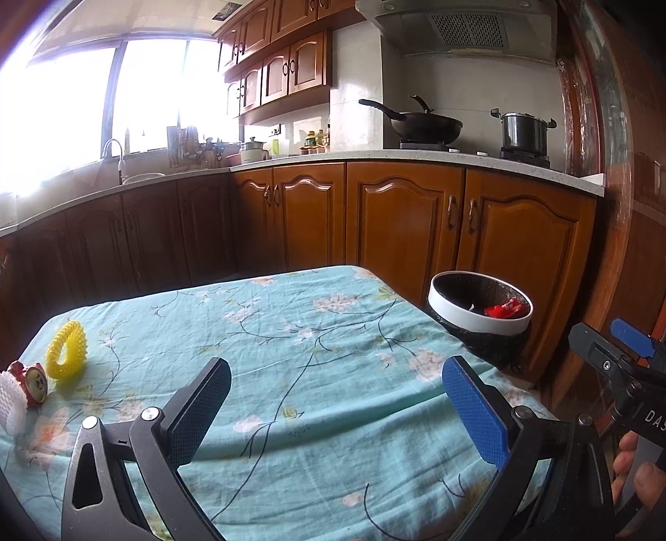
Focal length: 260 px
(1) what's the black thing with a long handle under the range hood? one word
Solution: Wok
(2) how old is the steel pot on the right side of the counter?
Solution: Can't tell the pot's age from a photo.
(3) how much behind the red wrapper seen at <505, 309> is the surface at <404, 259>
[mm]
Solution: About 541 millimetres.
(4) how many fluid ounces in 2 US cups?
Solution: 16 fluid ounces
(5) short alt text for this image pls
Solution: Gripper over a floral cloth in a kitchen
